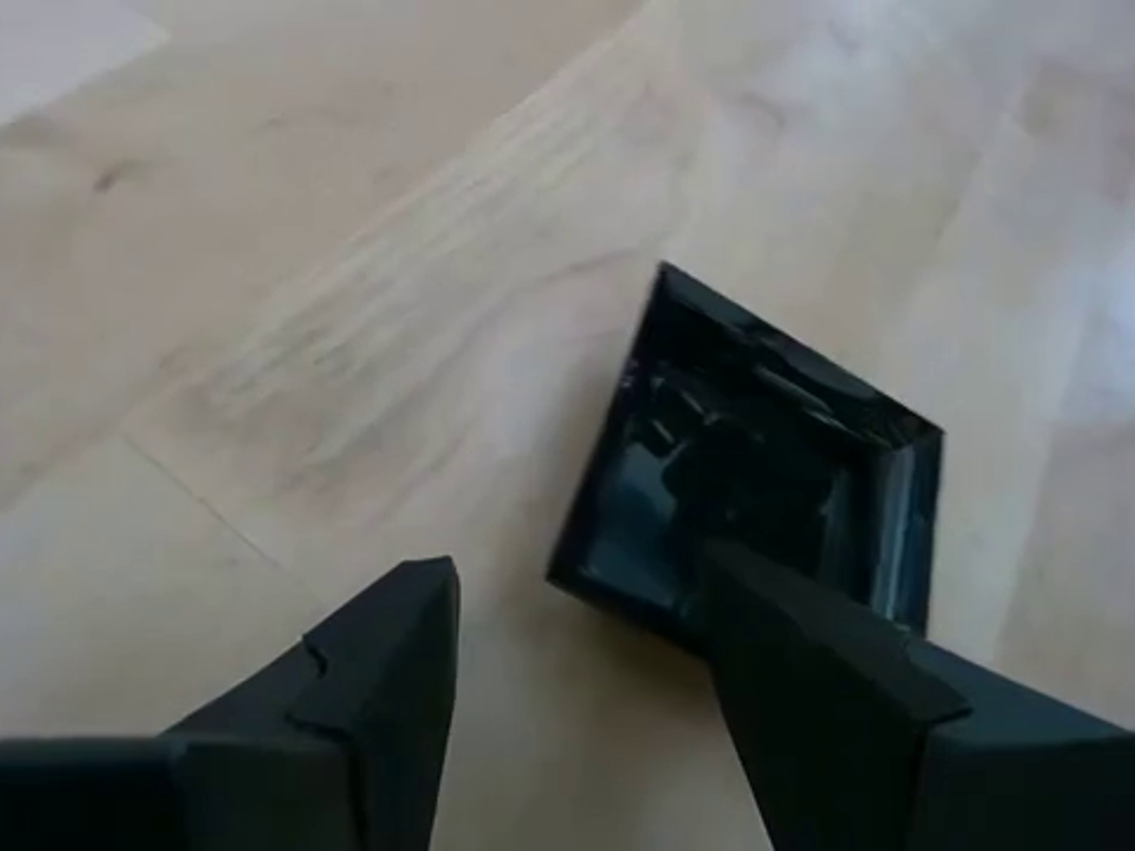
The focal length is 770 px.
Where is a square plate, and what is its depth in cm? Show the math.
Location: (757, 469)
Edge pixels: (604, 429), (931, 552)
Size in pixels = sqrt((931 - 604)^2 + (552 - 429)^2) = 349 px
Real size ≈ 5.5 cm
Depth = focal length * real size / size in pixels = 770 * 5.5 / 349 = 12.1 cm
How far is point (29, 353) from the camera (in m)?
0.104
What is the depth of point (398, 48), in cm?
15.1
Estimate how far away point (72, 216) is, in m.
0.114
